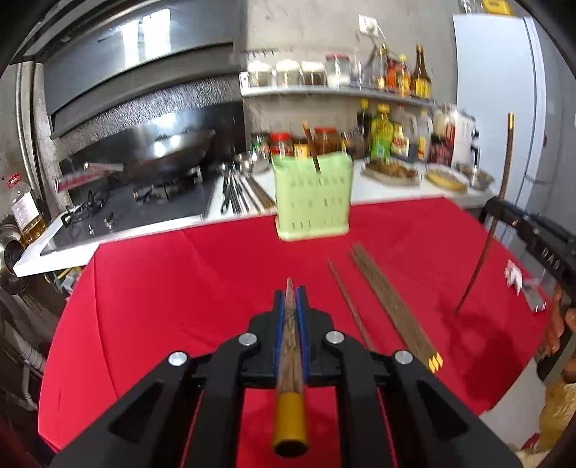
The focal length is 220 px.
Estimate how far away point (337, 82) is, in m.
0.600
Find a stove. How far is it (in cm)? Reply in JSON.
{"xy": [111, 215], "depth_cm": 48.1}
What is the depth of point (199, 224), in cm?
47.1
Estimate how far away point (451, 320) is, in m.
0.242
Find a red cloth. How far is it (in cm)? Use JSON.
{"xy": [187, 289], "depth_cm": 31.9}
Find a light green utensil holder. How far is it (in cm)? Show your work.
Pixel: (313, 202)
Opposite edges: (276, 198), (350, 194)
Size in pixels = sqrt((350 - 276)^2 + (198 - 194)^2) = 74 px
True size: about 13.2 cm
Distance from the camera = focal length * true size / size in pixels = 220 * 13.2 / 74 = 39.2 cm
